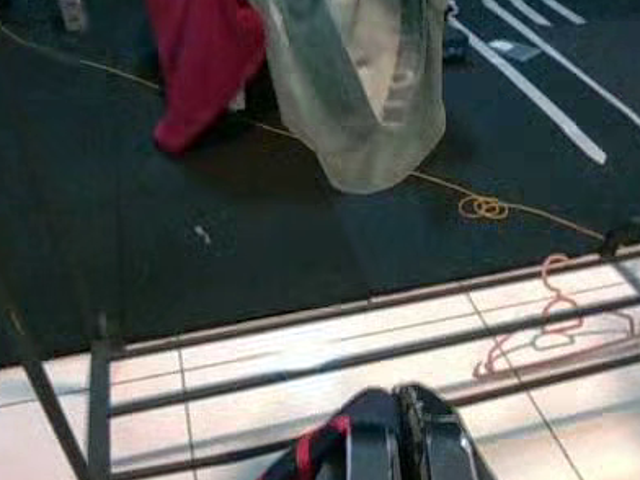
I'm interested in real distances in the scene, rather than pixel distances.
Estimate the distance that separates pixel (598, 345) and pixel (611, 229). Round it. 0.25 meters
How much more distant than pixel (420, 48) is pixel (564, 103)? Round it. 1.17 meters
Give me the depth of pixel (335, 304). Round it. 1.14 meters
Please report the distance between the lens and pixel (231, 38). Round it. 1.40 meters
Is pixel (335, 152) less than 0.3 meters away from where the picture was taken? no
